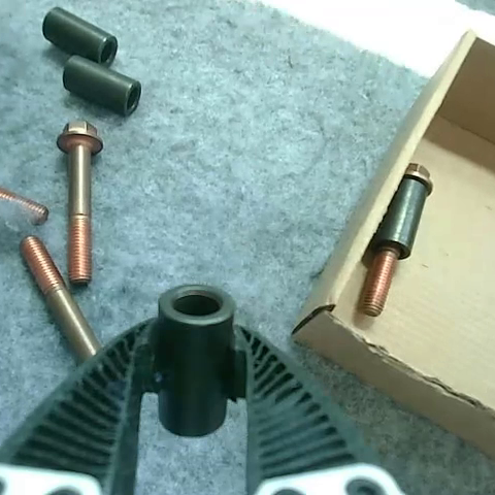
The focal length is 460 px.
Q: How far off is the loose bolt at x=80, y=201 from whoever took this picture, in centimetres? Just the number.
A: 20.4
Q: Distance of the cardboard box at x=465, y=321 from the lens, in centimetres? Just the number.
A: 20.9
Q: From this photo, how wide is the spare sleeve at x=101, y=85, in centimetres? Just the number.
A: 1.8
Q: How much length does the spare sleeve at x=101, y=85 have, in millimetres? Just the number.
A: 38
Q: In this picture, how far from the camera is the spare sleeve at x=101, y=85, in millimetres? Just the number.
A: 223
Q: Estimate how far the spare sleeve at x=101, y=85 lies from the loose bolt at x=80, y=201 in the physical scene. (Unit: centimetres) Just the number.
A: 6.1
